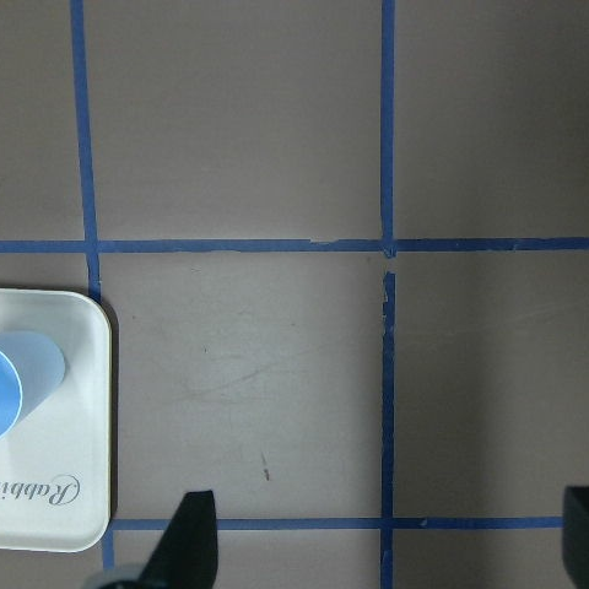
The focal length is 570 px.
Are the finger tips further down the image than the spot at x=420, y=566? no
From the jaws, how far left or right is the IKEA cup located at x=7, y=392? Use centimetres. 28.2 left
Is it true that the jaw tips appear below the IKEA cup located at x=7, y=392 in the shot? yes
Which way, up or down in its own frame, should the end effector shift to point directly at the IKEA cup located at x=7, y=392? down
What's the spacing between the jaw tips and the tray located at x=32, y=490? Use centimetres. 43.8
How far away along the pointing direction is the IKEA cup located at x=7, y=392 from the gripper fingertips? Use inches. 11.4
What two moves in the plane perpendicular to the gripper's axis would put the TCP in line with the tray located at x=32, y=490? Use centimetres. 27.8 left, 14.3 down
